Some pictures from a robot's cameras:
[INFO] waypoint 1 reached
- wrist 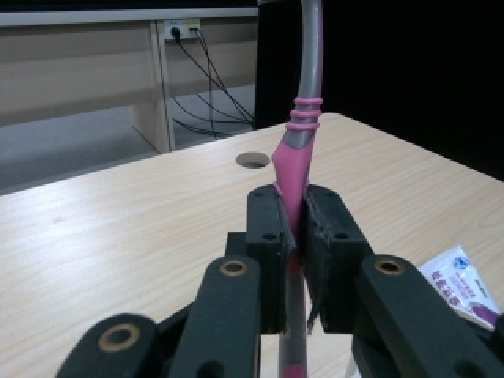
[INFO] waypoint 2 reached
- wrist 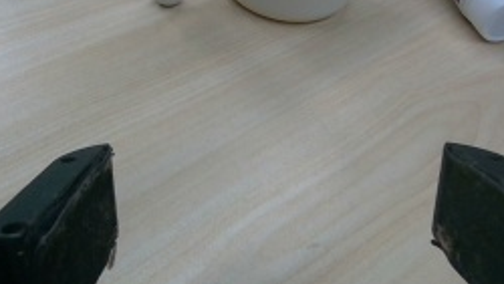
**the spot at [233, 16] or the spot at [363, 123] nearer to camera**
the spot at [363, 123]

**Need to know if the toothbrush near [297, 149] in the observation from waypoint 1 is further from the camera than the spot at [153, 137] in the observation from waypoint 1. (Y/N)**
N

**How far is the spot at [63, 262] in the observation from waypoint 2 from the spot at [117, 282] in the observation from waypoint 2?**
They're about 6.5 centimeters apart.

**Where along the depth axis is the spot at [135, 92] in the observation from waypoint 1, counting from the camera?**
Its depth is about 159.1 centimeters.

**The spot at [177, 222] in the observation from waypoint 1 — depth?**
It's about 36.7 centimeters away.

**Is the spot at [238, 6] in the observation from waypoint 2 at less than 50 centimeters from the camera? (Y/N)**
Y

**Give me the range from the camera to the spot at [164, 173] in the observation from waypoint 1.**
Around 45.1 centimeters.

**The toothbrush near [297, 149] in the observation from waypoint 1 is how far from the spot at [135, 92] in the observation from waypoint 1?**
My estimate is 165.5 centimeters.

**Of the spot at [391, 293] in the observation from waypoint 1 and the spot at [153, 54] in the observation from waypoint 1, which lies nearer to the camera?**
The spot at [391, 293] in the observation from waypoint 1 sits closer.

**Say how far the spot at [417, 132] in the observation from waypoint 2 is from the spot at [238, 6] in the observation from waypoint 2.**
11.0 centimeters

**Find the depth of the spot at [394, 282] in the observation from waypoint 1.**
The camera is 6.4 centimeters from the spot at [394, 282] in the observation from waypoint 1.

